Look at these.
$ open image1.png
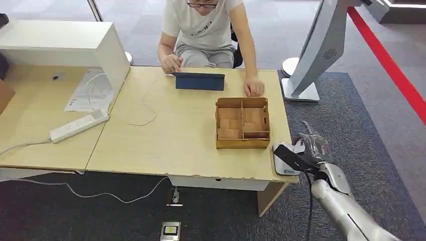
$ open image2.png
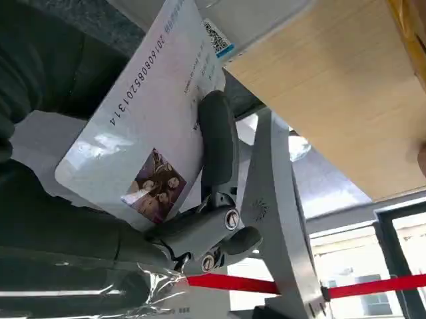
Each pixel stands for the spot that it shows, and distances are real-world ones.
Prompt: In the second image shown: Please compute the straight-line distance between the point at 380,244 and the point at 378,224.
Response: 0.230 metres

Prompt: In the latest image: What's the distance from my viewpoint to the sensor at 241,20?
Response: 0.150 metres

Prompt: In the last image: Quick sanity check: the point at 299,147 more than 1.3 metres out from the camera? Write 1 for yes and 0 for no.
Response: 1

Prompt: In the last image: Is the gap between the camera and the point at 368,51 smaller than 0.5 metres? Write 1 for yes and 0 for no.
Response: 1

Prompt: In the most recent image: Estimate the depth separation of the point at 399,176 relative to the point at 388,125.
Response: 0.136 metres

